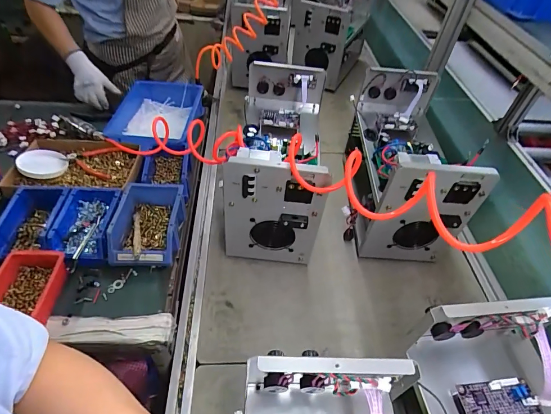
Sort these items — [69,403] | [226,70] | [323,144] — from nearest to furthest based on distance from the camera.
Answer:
[69,403] → [323,144] → [226,70]

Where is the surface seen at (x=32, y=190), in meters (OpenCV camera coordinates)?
(-0.515, -0.035, 0.720)

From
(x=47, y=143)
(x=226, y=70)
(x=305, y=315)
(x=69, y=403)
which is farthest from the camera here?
(x=226, y=70)

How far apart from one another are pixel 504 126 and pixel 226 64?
39.46 inches

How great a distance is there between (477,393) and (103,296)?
2.021ft

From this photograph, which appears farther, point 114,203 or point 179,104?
point 179,104

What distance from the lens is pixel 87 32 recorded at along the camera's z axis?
115.8cm

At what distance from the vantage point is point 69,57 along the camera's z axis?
1025mm

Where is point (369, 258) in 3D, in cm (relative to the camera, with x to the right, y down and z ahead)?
(20.9, 11.5, 75.9)

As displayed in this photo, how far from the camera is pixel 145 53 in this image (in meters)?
1.161

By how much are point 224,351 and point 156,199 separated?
0.356 m

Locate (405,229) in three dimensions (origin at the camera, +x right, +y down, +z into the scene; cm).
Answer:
(26.0, 4.5, 68.1)

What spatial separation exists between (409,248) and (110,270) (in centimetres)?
61.7

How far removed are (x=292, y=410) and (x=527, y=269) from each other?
700 millimetres

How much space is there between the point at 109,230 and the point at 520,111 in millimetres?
1223

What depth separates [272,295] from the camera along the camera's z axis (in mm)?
705

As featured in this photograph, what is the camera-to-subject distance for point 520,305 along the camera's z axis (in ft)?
1.334

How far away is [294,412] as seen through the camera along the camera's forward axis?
1.457ft

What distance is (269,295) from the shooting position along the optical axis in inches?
27.77

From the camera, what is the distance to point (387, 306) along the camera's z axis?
2.244 ft

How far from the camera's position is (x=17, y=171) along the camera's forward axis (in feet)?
2.503

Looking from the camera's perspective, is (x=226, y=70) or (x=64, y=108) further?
(x=226, y=70)

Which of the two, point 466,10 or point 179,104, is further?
point 179,104
